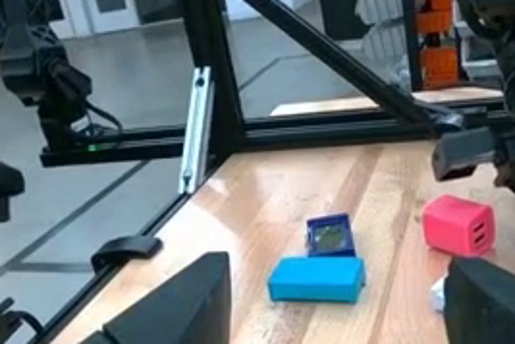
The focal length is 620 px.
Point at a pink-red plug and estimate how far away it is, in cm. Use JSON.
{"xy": [460, 227], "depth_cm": 43.0}
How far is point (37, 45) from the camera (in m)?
0.739
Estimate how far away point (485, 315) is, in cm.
8.7
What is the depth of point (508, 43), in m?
0.418
